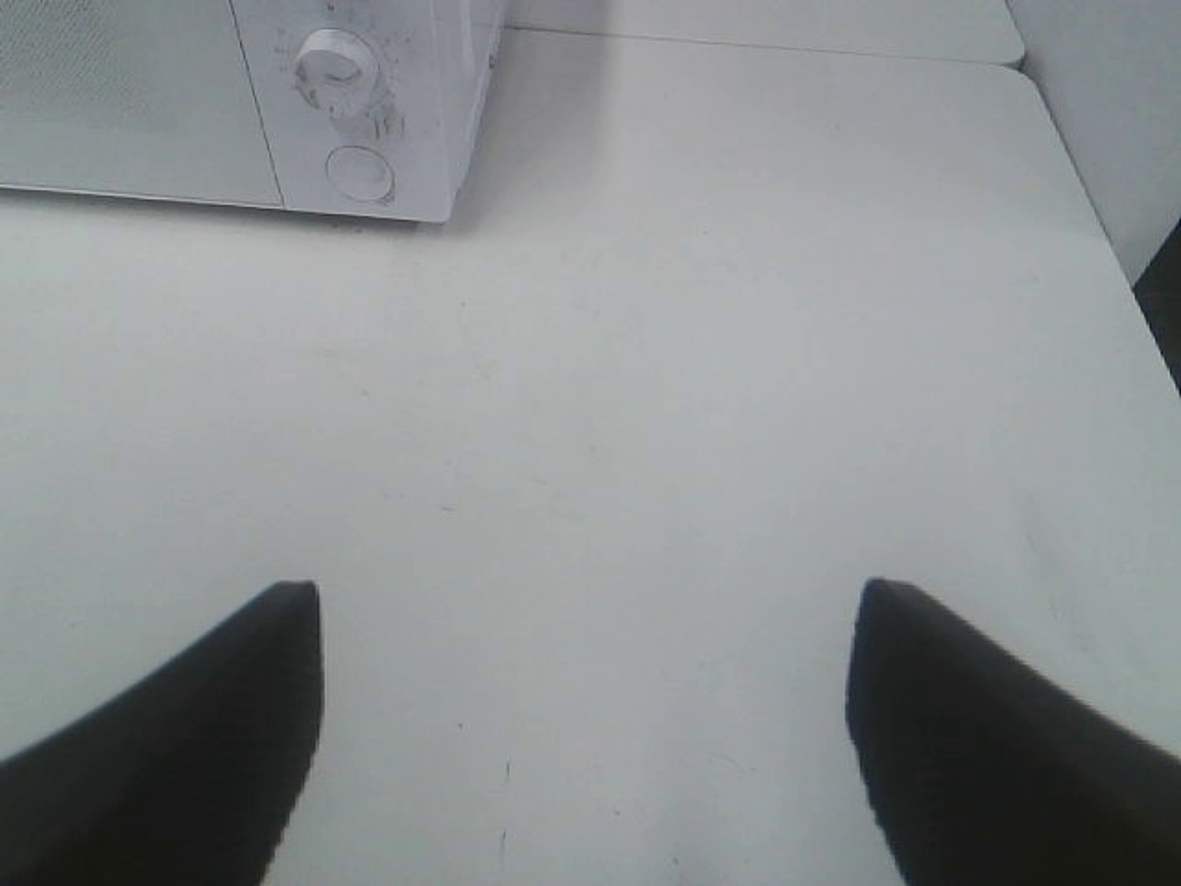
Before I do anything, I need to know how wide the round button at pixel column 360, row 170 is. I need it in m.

0.04 metres.

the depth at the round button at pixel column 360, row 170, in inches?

19 inches.

